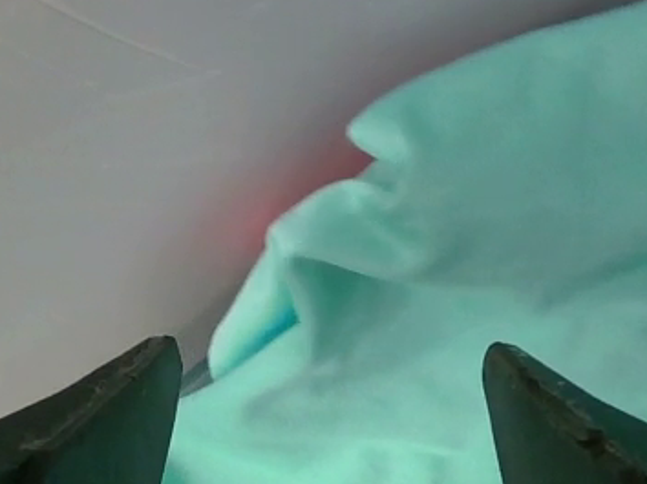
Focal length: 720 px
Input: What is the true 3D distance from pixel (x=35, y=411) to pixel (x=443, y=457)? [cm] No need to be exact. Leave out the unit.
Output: 16
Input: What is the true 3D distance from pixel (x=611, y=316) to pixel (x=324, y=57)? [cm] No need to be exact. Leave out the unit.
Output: 10
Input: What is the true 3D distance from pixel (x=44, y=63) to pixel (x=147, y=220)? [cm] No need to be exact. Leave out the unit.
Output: 7
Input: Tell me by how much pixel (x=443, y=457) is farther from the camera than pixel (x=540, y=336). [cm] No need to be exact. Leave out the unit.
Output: 4
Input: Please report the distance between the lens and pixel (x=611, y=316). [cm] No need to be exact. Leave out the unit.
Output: 18
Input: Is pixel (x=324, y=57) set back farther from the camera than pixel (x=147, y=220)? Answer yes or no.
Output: No
